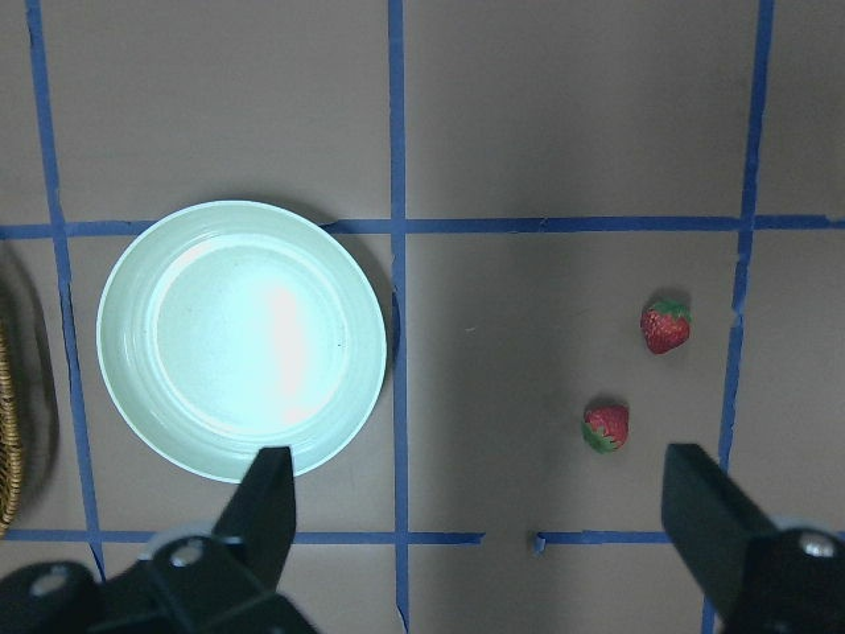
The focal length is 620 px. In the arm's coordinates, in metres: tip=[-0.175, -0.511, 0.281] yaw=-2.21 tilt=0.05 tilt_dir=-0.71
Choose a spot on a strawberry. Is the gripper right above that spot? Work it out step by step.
Strawberry: at (664, 322)
Going straight down, the gripper lands at: (457, 306)
Error right in the image: about 0.135 m
Error up in the image: about -0.009 m
Image right, in the arm's axes = (cos(yaw), sin(yaw)) = (cos(-2.21), sin(-2.21)) = (-0.597, -0.803)
Image up, in the arm's axes = (-sin(yaw), cos(yaw)) = (0.803, -0.597)
Move = error right * image right + error up * image up = 0.135 * (-0.597, -0.803) + (-0.009) * (0.803, -0.597) = (-0.088, -0.103) m
New position = tip + move = (-0.175, -0.511) + (-0.088, -0.103) = (-0.263, -0.614) m
Length of the move = sqrt((-0.088)^2 + (-0.103)^2) = 0.135 m
Lined up (within 0.02 m)? 0.135 >= 0.02, so no
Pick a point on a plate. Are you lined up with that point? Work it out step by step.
Plate: at (242, 344)
Going straight down, the gripper lands at: (457, 306)
Error right in the image: about -0.152 m
Error up in the image: about -0.023 m
Image right, in the arm's axes = (cos(yaw), sin(yaw)) = (cos(-2.21), sin(-2.21)) = (-0.597, -0.803)
Image up, in the arm's axes = (-sin(yaw), cos(yaw)) = (0.803, -0.597)
Move = error right * image right + error up * image up = -0.152 * (-0.597, -0.803) + (-0.023) * (0.803, -0.597) = (0.072, 0.136) m
New position = tip + move = (-0.175, -0.511) + (0.072, 0.136) = (-0.103, -0.375) m
Length of the move = sqrt(0.072^2 + 0.136^2) = 0.154 m
Lined up (within 0.02 m)? 0.154 >= 0.02, so no
